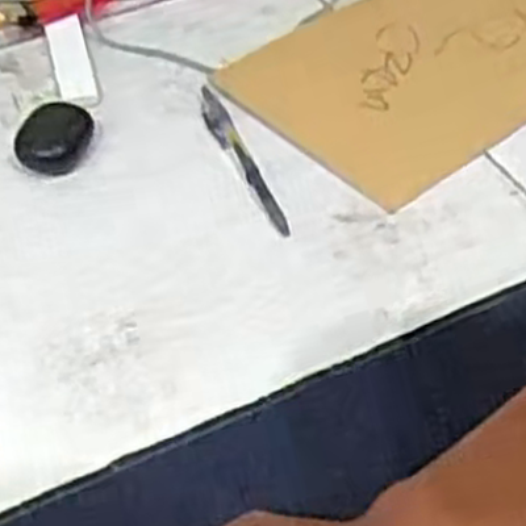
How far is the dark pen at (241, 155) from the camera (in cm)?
67.7
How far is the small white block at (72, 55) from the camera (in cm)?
74.3
